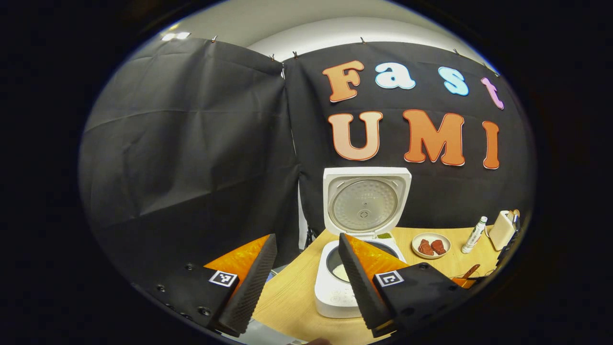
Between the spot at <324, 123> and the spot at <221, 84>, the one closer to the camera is the spot at <221, 84>.
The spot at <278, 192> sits 99.4 centimeters from the camera.
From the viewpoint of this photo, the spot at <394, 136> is 69.2 centimeters away.
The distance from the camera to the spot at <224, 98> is 59.2 centimeters.
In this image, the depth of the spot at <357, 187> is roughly 38.8 centimeters.
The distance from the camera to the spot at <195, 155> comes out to 49.5 centimeters.
